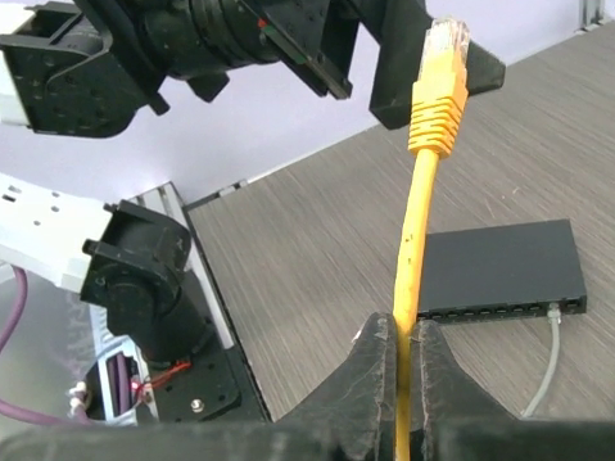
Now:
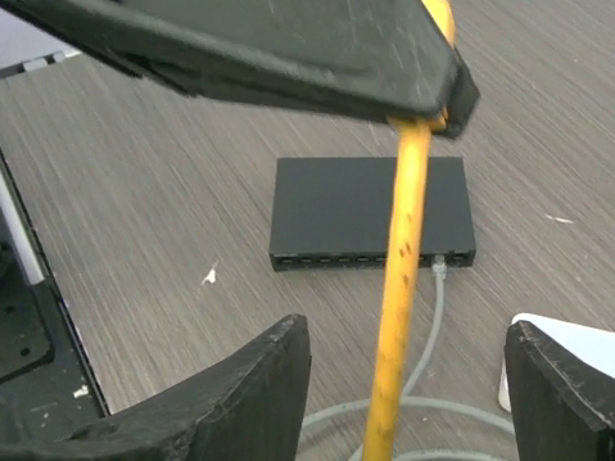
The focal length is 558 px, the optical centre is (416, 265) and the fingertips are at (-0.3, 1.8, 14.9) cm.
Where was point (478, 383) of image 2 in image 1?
[597, 413]
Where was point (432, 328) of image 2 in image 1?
[548, 366]
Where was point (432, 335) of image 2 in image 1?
[548, 372]
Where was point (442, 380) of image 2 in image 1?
[563, 412]
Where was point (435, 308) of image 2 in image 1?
[552, 349]
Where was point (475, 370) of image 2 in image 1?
[595, 403]
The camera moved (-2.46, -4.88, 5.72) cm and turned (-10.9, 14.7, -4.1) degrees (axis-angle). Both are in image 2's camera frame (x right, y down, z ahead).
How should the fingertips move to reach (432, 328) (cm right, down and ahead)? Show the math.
Match in image 1: (548, 366)
Lens distortion: small
Without the rotation = (548, 366) rotated by (10.9, -14.7, 4.1) degrees = (398, 261)
Parallax in y = 261 - 328 = -67 px
Pixels from centre = 261 - 265 = -4 px
Depth = (focal length * move down - pixels from centre * move ahead) / parallax = (558 * (-4.88) - (-4) * 5.72) / (-67) = (-2723.04 - (-22.88)) / (-67) = -2700.16 / (-67) = 40.3 cm
Right of the camera = (x - centre x) * depth / focal length = (432 - 416) * 40.3 / 558 = 1.2 cm
Down from the camera = (y - centre y) * depth / focal length = (328 - 265) * 40.3 / 558 = 4.5 cm
Offset = (right, down, depth) - fingertips = (1.2, 4.5, 40.3) - (-0.3, 1.8, 14.9) = (1.5, 2.7, 25.4) cm
Between the fingers? no
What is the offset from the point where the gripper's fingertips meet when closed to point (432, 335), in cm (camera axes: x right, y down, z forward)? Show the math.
Match in image 1: (548, 372)
Lens distortion: small
Without the rotation = (548, 372) rotated by (10.9, -14.7, 4.1) degrees = (397, 266)
Parallax in y = 266 - 335 = -69 px
Pixels from centre = 266 - 265 = 1 px
Depth = (focal length * move down - pixels from centre * move ahead) / parallax = (558 * (-4.88) - 1 * 5.72) / (-69) = (-2723.04 - 5.72) / (-69) = -2728.76 / (-69) = 39.5 cm
Right of the camera = (x - centre x) * depth / focal length = (432 - 416) * 39.5 / 558 = 1.1 cm
Down from the camera = (y - centre y) * depth / focal length = (335 - 265) * 39.5 / 558 = 5.0 cm
Offset = (right, down, depth) - fingertips = (1.1, 5.0, 39.5) - (-0.3, 1.8, 14.9) = (1.4, 3.2, 24.6) cm
Between the fingers? no
